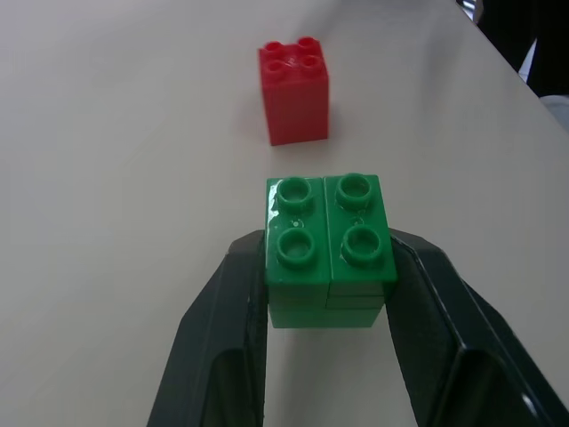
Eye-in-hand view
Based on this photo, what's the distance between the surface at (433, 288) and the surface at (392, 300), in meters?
About 0.019 m.

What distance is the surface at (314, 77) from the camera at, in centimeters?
About 15.1 cm.

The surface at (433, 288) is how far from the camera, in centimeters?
About 6.7 cm.

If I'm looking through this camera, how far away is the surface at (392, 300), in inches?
About 3.3 in.

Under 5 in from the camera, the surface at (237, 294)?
Yep.

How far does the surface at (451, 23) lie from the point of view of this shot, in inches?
About 8.5 in.

